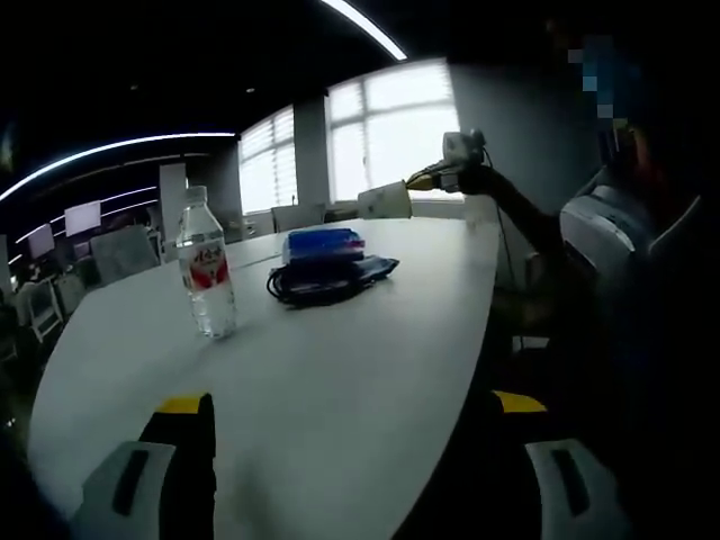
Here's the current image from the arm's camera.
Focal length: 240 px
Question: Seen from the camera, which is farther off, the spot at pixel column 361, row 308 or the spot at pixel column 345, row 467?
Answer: The spot at pixel column 361, row 308.

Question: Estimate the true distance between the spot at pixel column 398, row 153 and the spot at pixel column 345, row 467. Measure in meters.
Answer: ~2.837 meters.

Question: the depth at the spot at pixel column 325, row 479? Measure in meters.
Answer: ~0.100 meters.

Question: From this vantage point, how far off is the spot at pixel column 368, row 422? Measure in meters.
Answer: ~0.142 meters.

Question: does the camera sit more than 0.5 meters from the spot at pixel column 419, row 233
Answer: Yes.

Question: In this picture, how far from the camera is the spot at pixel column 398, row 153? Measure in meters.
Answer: ~2.394 meters.

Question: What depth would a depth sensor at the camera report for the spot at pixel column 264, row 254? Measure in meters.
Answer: ~0.720 meters.

